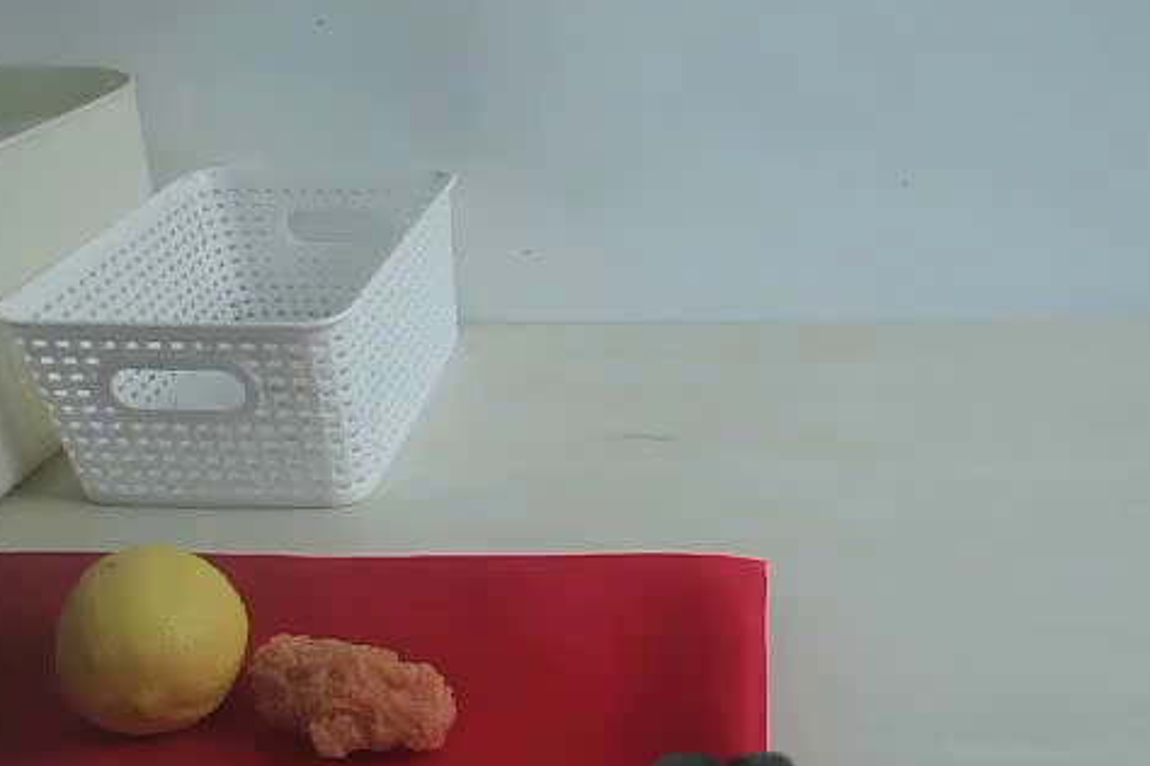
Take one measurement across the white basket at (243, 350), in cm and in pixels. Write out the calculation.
Physical span ≈ 21.2 cm
Edges: (13, 338), (454, 338)
Span in the image = 454 - 13 = 441 px
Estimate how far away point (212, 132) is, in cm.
64.2
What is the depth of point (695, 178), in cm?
64.5
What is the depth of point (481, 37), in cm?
61.0
